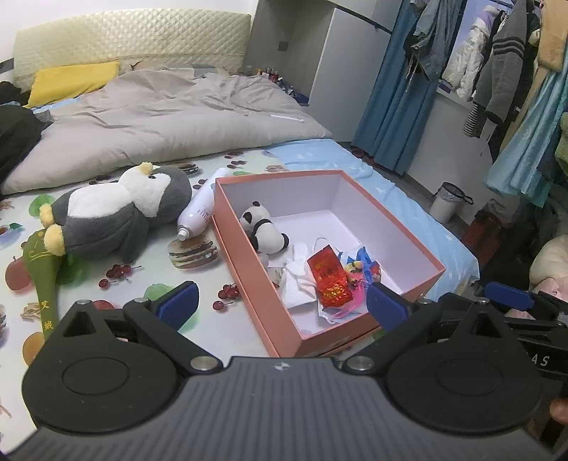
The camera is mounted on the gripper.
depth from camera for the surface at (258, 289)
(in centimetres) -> Approx. 35.3cm.
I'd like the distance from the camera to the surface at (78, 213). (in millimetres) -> Approx. 350mm.
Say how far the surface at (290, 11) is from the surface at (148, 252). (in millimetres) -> Approx. 2226mm.
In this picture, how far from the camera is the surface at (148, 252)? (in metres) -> Approx. 0.457m.
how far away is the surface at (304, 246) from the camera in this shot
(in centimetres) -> Approx. 53.6cm.
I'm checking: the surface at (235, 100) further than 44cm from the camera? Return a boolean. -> True
